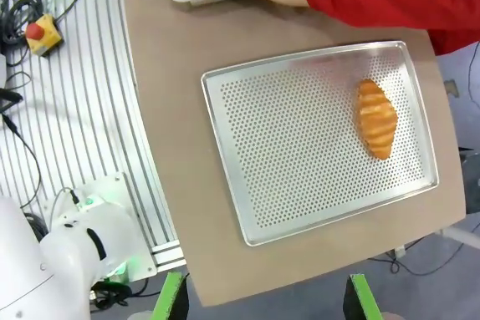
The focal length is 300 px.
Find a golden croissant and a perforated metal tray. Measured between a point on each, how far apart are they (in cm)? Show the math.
Golden croissant: pixel (376, 117), depth ~ 48.7 cm
Perforated metal tray: pixel (302, 173), depth ~ 52.5 cm
Gap in the image plane ~ 15.9 cm
Depth gap = 52.5 - 48.7 = 3.8 cm
Straight-line distance = sqrt(gap in the image plane**2 + depth gap**2) = sqrt(15.9**2 + 3.8**2) = 16.3 cm
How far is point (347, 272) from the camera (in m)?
1.54
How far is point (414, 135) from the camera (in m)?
0.55
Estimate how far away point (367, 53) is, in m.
0.52
